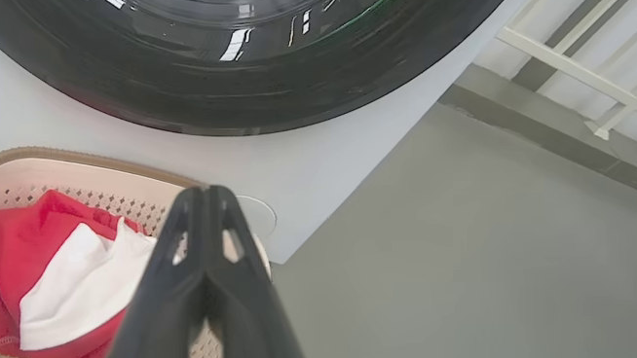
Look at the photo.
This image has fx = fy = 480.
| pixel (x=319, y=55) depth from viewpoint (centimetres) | 39.8 |
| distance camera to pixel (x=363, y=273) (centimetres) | 77.0 |
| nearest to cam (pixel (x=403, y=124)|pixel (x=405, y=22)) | pixel (x=405, y=22) |
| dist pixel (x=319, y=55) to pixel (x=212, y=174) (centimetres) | 19.1 |
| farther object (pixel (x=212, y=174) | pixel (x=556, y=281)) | pixel (x=556, y=281) |
